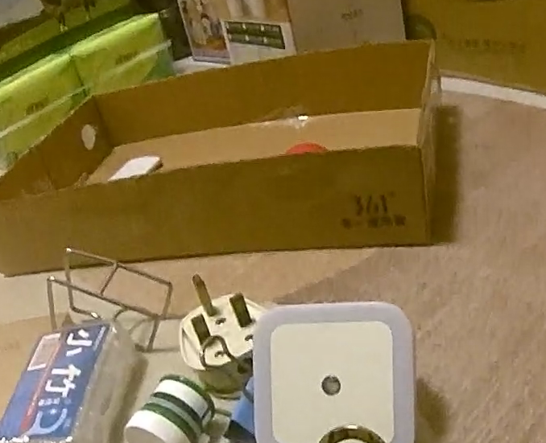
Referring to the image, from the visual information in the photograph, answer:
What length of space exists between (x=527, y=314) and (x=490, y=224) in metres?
0.09

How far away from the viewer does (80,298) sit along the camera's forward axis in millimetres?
398

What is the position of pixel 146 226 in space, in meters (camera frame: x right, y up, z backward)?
(-0.083, -0.001, -0.390)

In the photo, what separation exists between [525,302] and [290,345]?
0.438 feet

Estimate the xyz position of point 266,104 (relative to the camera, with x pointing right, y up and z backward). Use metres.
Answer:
(-0.008, 0.109, -0.554)

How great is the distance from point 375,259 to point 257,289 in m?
0.07

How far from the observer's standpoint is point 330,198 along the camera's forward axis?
0.35m

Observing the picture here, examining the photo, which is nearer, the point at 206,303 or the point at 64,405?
the point at 64,405

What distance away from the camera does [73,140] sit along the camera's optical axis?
0.56 meters

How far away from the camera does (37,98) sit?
69.2 centimetres

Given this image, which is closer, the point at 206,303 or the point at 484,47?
the point at 206,303

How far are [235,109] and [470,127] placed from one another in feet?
0.71

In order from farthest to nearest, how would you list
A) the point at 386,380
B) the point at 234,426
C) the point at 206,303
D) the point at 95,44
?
the point at 95,44 → the point at 206,303 → the point at 234,426 → the point at 386,380

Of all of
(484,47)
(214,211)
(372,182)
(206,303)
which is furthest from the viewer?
(484,47)

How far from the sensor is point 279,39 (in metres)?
0.55

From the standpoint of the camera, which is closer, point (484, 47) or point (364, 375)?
point (364, 375)

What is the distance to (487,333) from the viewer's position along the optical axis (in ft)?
0.91

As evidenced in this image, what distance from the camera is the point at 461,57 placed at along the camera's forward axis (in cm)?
56.4

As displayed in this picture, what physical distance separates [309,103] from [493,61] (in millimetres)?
178

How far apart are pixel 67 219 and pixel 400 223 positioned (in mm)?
223

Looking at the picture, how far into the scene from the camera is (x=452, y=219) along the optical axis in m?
0.37

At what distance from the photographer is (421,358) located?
0.902ft

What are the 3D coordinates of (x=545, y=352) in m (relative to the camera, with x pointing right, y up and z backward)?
(0.127, -0.058, -0.256)
